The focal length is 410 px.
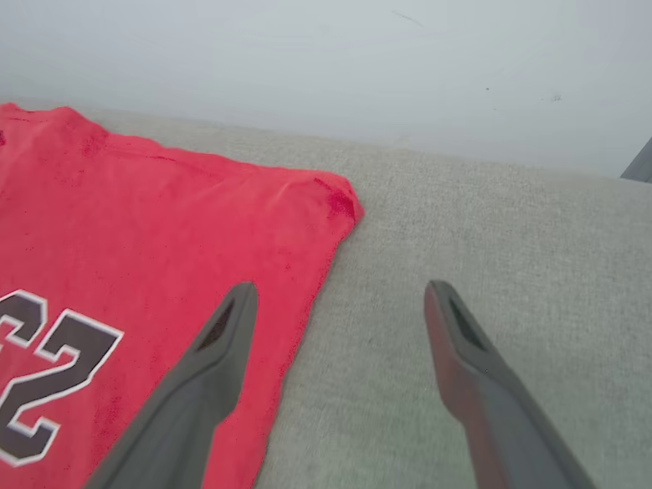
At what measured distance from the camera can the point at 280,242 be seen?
27.9 cm

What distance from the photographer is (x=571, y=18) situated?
29.8 cm

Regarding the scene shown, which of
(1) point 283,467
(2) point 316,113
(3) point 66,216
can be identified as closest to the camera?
(1) point 283,467

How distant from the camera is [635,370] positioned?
0.230 m

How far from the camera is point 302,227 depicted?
283 millimetres

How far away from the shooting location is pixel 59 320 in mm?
264

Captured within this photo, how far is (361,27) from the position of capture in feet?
1.113

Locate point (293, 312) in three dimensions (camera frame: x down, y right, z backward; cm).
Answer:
(4.1, -2.0, -25.2)

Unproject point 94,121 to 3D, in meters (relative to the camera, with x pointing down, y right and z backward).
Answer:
(-0.108, -0.205, -0.357)

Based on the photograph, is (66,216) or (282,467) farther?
(66,216)

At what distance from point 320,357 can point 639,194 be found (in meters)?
0.254

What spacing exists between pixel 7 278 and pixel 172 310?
0.415 feet

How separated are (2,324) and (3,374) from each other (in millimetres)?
35

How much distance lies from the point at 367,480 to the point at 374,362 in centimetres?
5.8

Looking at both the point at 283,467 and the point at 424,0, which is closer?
the point at 283,467

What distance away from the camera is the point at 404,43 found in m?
0.344

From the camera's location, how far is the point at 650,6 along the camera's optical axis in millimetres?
279

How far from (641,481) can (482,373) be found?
204 millimetres

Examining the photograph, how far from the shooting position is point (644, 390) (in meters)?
0.225

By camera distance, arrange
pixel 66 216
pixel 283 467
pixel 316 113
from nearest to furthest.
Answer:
pixel 283 467 < pixel 66 216 < pixel 316 113

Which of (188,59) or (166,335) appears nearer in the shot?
(166,335)

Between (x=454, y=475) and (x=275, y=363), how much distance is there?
107 mm

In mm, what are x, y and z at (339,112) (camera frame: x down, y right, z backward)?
(-138, 14, -426)
